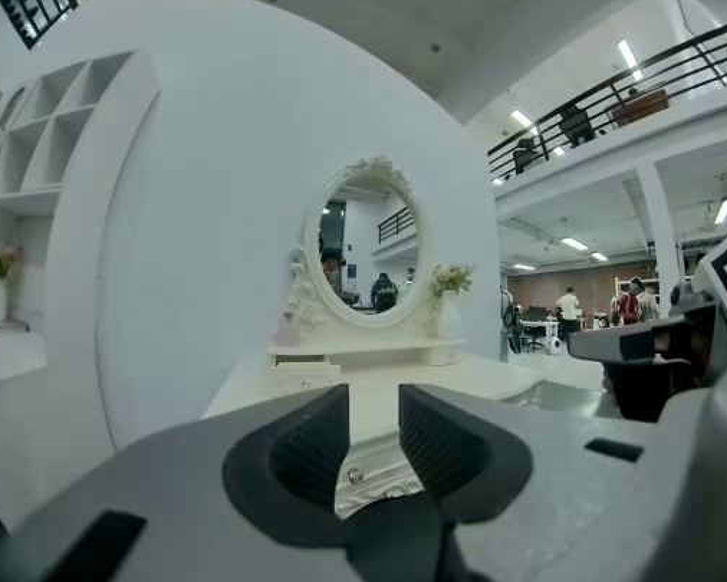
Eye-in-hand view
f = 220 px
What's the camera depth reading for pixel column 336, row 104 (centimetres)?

Roughly 81.0 cm.

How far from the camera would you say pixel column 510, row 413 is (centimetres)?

Roughly 6.9 cm.

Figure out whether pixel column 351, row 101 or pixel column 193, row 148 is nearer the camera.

Pixel column 193, row 148.

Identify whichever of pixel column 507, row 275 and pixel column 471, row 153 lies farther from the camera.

Pixel column 507, row 275.

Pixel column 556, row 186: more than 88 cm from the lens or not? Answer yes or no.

Yes.

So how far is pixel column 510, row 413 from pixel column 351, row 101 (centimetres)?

Roughly 123.6 cm.

